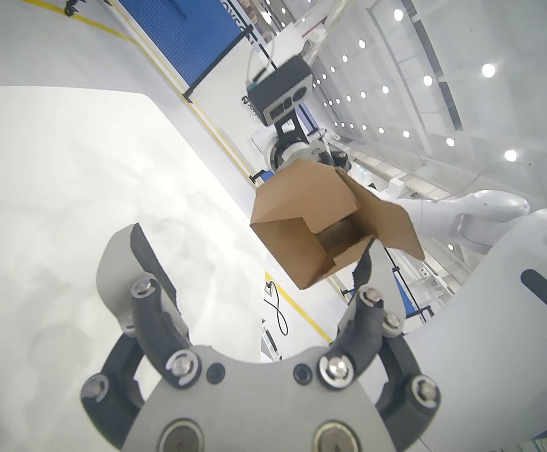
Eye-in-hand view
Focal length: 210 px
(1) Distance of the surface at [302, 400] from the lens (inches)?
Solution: About 2.0 in from the camera.
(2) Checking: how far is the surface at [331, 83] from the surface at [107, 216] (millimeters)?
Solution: The distance is about 7120 mm.
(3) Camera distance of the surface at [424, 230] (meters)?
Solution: Roughly 0.461 m.
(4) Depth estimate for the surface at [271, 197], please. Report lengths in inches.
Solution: Estimated at 7.2 in.
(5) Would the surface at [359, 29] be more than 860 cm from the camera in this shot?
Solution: No.
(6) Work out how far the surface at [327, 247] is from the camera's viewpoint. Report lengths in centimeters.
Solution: 17.5 cm or so.
